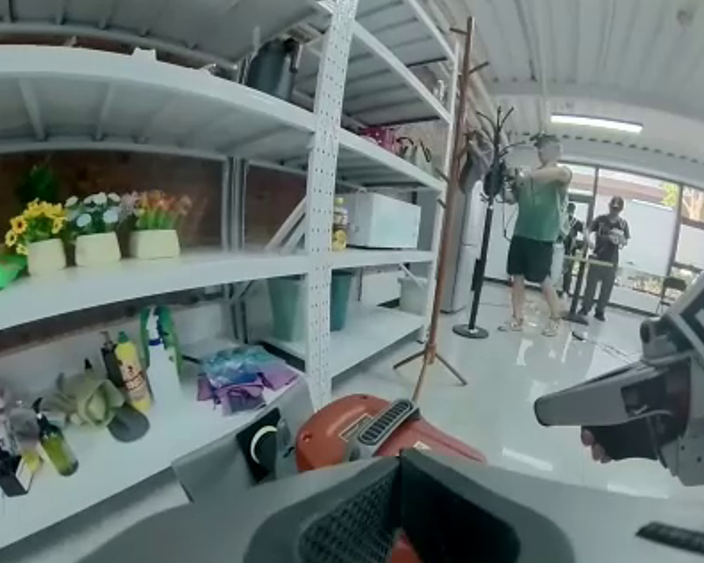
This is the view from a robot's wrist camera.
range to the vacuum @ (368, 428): 0.29 meters
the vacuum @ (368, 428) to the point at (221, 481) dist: 0.25 meters
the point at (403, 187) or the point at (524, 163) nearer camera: The point at (403, 187)
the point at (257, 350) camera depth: 0.97 meters
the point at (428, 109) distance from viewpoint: 1.40 meters
